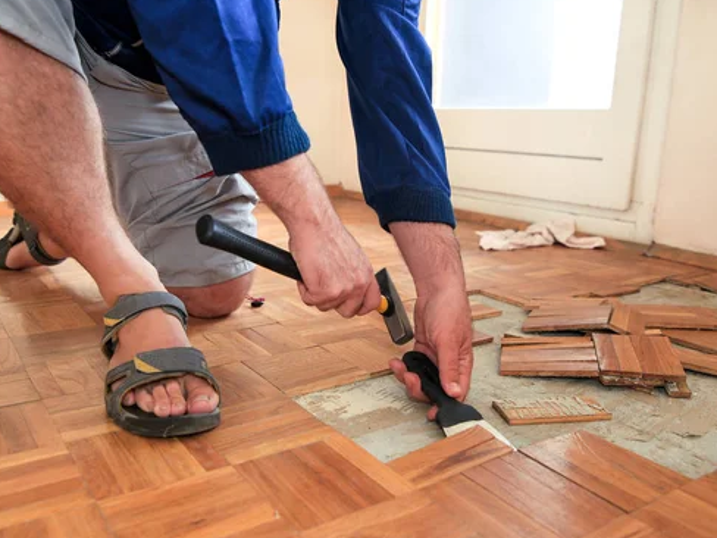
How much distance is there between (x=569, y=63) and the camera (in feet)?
6.00

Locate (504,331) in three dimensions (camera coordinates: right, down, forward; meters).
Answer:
(0.24, 0.10, 1.07)

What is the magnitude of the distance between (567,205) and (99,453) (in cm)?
153

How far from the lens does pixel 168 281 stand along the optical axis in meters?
1.11

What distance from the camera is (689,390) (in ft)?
2.70

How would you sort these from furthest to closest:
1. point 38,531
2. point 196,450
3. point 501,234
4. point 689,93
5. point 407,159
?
point 501,234 > point 689,93 > point 407,159 > point 196,450 > point 38,531

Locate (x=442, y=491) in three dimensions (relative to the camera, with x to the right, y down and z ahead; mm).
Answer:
(75, 197, 577)

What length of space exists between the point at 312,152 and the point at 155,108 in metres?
1.69

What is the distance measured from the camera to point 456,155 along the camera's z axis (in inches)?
86.4

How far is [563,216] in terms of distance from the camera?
1.86 meters

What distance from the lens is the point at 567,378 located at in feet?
2.84

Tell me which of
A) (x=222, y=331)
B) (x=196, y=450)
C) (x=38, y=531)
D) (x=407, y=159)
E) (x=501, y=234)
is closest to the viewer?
(x=38, y=531)

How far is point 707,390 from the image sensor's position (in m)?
0.84

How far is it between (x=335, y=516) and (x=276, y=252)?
0.27 metres

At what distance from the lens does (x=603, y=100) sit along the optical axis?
1.74 m

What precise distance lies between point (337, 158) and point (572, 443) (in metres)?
2.27

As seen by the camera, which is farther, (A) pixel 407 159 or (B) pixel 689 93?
(B) pixel 689 93

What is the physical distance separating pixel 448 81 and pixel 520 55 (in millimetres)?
328

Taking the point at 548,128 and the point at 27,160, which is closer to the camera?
the point at 27,160

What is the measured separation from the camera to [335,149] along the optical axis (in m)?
2.82

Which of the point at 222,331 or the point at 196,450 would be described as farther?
the point at 222,331

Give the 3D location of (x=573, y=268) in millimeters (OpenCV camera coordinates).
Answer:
(501, -2, 1530)

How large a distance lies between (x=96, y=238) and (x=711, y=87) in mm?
1375
